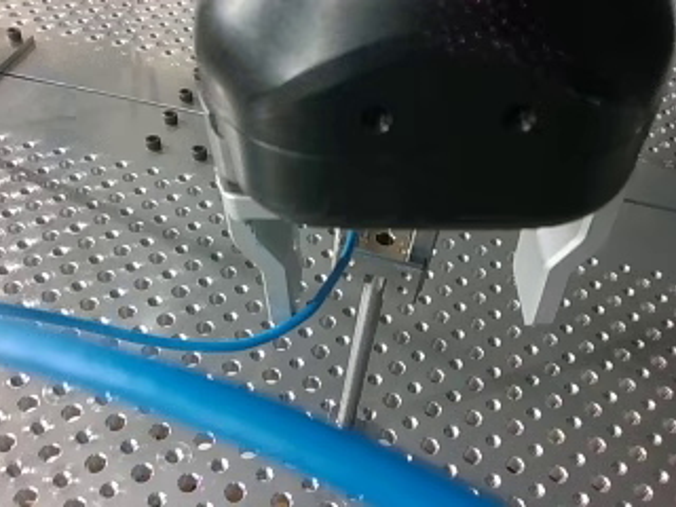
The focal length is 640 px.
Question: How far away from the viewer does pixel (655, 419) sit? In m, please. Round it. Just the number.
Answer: 0.32

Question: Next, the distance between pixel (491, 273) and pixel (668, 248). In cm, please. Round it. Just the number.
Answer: 13

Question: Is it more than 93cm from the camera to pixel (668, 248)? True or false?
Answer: false

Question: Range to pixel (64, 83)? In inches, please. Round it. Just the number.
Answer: 18

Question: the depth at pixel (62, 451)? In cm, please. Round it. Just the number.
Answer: 28

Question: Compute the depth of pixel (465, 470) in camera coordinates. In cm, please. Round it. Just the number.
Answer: 29

